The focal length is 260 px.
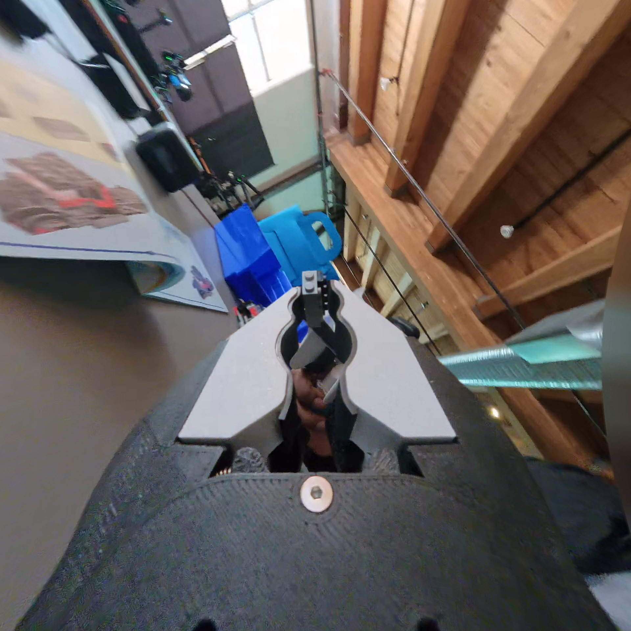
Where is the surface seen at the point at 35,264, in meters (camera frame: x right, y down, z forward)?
(-0.127, -0.023, 0.120)

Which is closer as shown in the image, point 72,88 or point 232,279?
point 72,88

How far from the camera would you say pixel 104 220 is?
14.1cm

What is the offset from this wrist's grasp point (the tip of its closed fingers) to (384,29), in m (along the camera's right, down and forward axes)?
(0.838, -3.447, 3.056)

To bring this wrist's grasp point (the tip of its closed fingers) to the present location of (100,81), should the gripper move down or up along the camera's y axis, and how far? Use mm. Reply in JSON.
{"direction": "up", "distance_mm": 320}

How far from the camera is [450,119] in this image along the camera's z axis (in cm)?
300.2

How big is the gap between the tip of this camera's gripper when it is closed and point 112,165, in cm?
14.9

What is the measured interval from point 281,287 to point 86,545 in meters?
0.703

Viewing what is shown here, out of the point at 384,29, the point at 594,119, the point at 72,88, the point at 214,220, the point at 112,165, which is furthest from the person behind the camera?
the point at 384,29

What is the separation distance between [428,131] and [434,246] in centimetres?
149.3

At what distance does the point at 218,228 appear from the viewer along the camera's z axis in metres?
0.651

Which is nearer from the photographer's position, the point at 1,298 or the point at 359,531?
the point at 359,531

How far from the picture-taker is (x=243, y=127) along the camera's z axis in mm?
3938

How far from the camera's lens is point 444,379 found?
0.259ft

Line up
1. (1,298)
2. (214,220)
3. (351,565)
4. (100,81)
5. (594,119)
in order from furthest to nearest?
(594,119) → (214,220) → (100,81) → (1,298) → (351,565)

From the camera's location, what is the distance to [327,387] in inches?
11.23

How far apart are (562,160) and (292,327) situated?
3.221 m

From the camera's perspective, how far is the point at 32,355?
98 mm

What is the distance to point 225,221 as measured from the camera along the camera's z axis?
2.146ft

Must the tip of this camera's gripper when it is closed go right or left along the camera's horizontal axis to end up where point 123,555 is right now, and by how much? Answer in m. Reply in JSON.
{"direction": "left", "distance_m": 0.031}

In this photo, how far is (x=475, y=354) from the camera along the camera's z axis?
3.281 meters

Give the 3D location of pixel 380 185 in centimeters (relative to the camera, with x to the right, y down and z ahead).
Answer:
(111.1, -223.1, 453.2)

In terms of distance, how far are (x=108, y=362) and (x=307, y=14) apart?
4864 millimetres

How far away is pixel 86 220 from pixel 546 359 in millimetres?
2828

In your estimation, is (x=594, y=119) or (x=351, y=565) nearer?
(x=351, y=565)

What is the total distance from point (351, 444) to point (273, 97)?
16.343ft

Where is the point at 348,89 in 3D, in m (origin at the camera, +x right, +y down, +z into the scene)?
(0.519, -3.551, 4.161)
